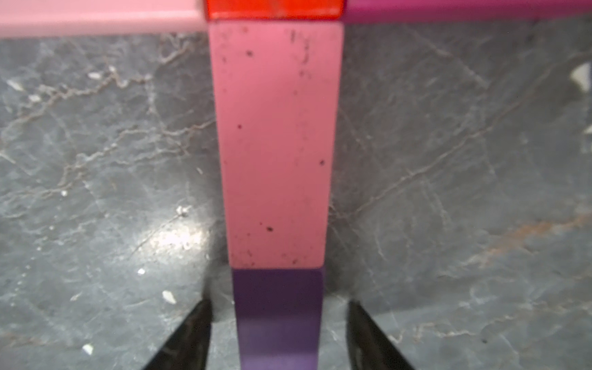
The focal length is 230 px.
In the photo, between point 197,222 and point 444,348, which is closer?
point 197,222

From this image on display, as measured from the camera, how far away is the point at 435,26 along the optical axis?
0.062m

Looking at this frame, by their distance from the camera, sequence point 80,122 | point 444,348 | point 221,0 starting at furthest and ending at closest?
1. point 444,348
2. point 80,122
3. point 221,0

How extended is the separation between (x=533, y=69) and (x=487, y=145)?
2.1 cm

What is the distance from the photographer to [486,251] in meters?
0.092

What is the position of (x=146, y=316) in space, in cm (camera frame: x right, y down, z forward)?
(-6.3, 5.2, 9.4)

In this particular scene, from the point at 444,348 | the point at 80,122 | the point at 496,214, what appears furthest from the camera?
the point at 444,348

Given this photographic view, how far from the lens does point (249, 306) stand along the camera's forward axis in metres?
0.073

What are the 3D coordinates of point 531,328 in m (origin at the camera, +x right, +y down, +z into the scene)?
(0.104, 0.059, 0.109)

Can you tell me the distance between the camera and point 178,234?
0.080 m

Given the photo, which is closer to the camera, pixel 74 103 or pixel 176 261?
pixel 74 103

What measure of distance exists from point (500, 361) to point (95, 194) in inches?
7.30

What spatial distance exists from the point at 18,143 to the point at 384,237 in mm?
124

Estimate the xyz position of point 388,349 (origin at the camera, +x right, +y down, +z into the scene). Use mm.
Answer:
(27, 45, 70)

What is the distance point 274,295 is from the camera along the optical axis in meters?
0.072

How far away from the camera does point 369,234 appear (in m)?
0.086

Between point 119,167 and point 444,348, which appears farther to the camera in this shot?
point 444,348

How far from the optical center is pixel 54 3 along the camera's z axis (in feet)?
0.141

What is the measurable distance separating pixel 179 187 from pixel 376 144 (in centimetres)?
6.5

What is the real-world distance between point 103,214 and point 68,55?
0.046m

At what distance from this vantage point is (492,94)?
0.070 m

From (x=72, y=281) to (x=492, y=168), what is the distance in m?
0.157

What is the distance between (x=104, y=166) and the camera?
0.070 metres
